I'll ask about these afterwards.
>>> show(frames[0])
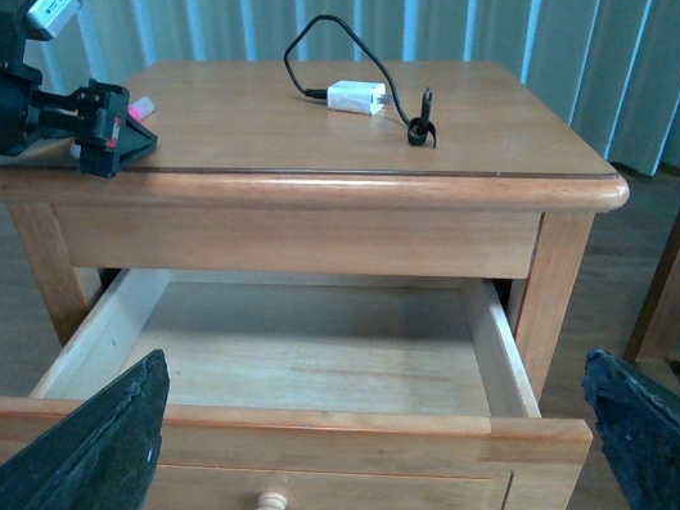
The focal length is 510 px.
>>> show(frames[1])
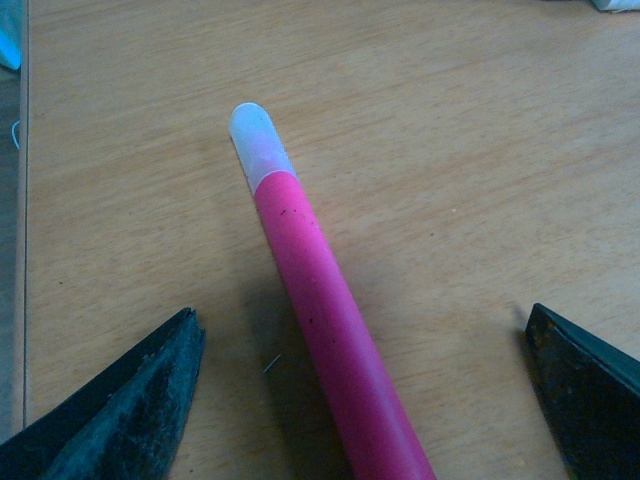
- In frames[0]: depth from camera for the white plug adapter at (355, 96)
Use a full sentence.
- The distance from the camera to the white plug adapter at (355, 96) is 0.474 m.
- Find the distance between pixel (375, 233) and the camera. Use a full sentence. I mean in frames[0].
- As far as I can tell, pixel (375, 233) is 0.385 m from the camera.
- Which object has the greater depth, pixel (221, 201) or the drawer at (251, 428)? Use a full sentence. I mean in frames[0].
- Out of pixel (221, 201) and the drawer at (251, 428), the one further from the camera is pixel (221, 201).
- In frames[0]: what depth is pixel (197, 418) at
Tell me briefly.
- The depth of pixel (197, 418) is 0.292 m.
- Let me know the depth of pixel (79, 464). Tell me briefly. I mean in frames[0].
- In camera coordinates, pixel (79, 464) has a depth of 0.069 m.
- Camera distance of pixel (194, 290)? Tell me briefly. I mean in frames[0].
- The depth of pixel (194, 290) is 0.567 m.
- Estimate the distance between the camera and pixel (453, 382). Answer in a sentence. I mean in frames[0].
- The distance between the camera and pixel (453, 382) comes out to 0.453 m.
